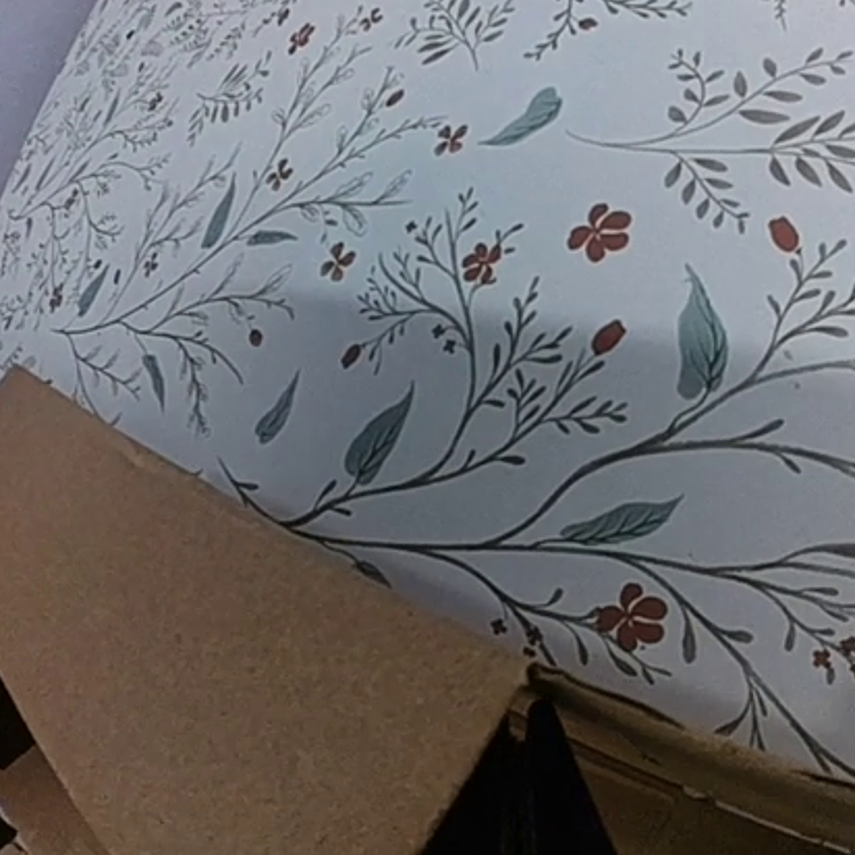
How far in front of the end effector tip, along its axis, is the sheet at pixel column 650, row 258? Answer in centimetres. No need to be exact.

10 cm

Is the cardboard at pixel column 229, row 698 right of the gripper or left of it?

left

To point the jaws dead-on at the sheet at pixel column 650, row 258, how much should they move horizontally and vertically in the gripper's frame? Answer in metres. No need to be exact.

right 0.03 m and up 0.04 m

